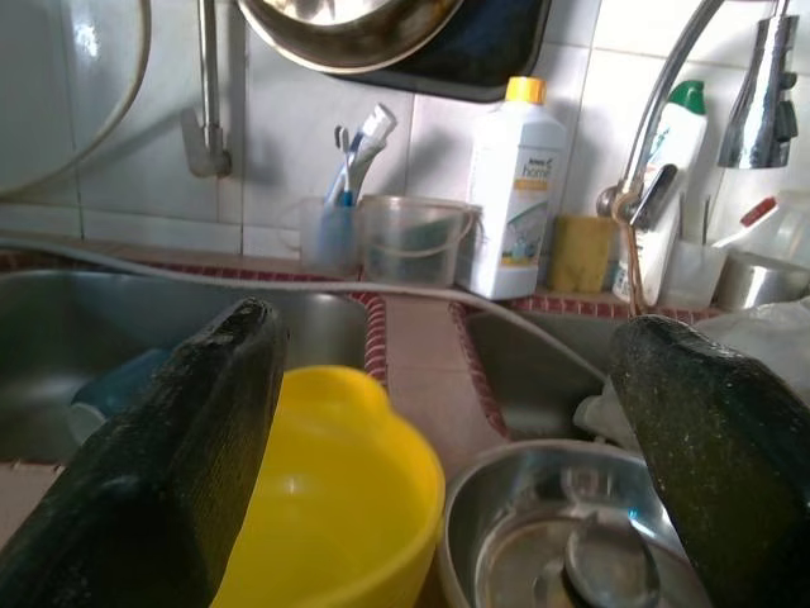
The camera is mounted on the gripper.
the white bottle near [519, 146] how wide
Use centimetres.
Probably around 8.4 centimetres.

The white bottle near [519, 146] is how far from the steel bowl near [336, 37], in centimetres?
The distance is about 20.5 centimetres.

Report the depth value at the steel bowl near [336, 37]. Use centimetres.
49.0 centimetres.

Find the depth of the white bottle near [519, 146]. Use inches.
Roughly 19.4 inches from the viewpoint.

